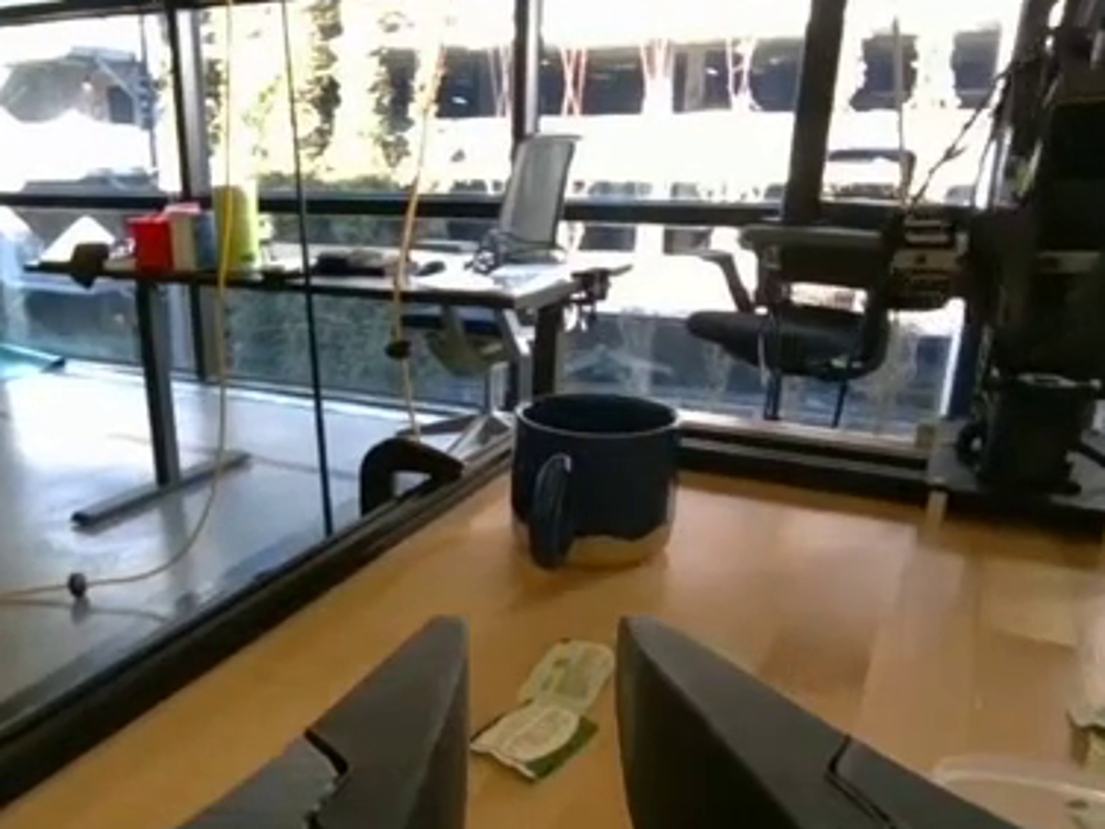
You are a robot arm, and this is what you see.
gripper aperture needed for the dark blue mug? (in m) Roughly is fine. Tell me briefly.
A grasp on the dark blue mug requires a jaw opening of about 0.10 m.
